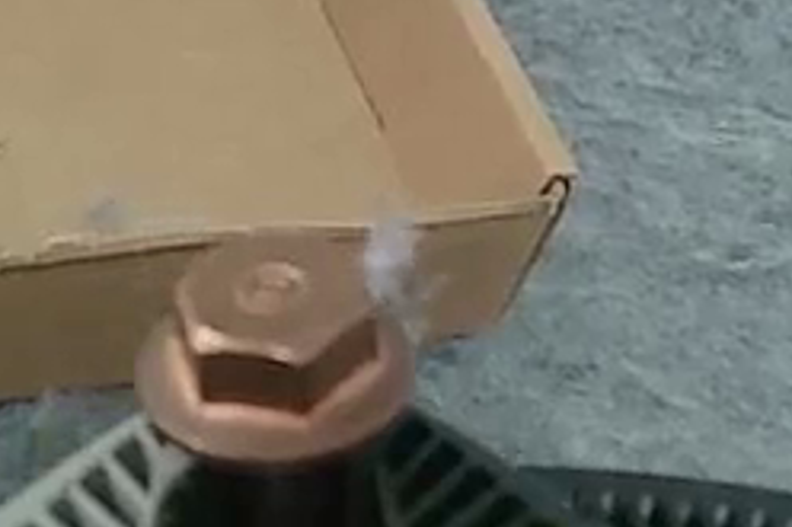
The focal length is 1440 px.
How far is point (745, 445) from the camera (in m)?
0.258
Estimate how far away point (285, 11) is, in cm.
28.9
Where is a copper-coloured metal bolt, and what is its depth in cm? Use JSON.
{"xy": [276, 365], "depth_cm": 11.0}
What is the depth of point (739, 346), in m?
0.275
